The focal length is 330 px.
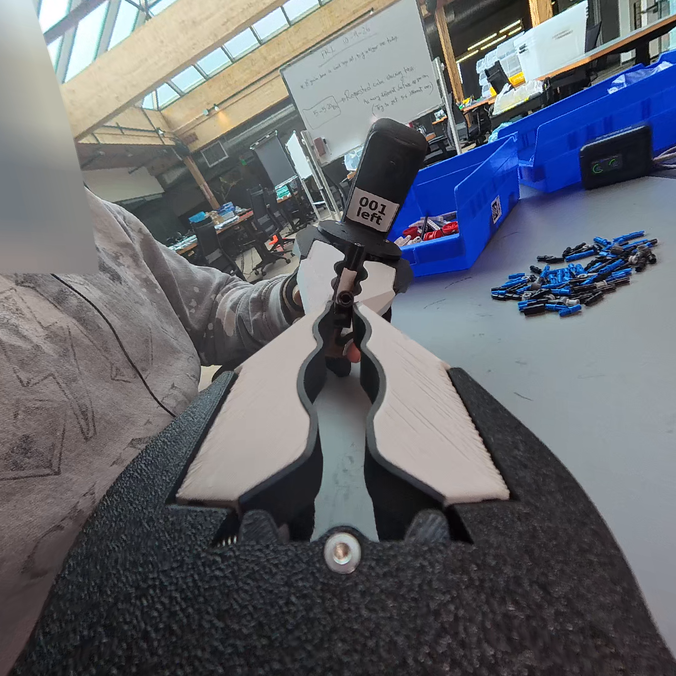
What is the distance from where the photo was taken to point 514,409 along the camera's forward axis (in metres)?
0.21

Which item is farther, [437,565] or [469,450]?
[469,450]

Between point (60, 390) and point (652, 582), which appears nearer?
point (652, 582)

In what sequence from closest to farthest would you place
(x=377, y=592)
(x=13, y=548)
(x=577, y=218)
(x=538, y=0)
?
(x=377, y=592) → (x=13, y=548) → (x=577, y=218) → (x=538, y=0)

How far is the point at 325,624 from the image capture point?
4.4 centimetres

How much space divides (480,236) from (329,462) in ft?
1.16

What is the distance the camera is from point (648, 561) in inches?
5.04

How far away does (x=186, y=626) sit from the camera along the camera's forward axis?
45mm

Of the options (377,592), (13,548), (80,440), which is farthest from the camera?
(80,440)

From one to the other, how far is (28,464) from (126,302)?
155mm

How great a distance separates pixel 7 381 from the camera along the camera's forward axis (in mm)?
210

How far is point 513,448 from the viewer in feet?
0.24

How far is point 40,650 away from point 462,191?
436 millimetres

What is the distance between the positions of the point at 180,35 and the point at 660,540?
613.1 cm

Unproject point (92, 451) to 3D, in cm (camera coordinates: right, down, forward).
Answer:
(-17.1, 7.9, 23.8)

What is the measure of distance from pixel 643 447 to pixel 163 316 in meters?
0.40

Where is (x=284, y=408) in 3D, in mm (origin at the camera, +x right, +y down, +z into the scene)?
(-13, 18, 83)

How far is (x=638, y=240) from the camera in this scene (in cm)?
31.3

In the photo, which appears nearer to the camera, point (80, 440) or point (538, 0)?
point (80, 440)

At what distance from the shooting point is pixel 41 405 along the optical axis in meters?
0.22

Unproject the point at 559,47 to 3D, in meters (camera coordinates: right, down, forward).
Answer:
(2.222, -2.907, 3.292)

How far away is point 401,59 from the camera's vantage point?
80.72 inches

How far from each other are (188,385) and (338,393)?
148mm
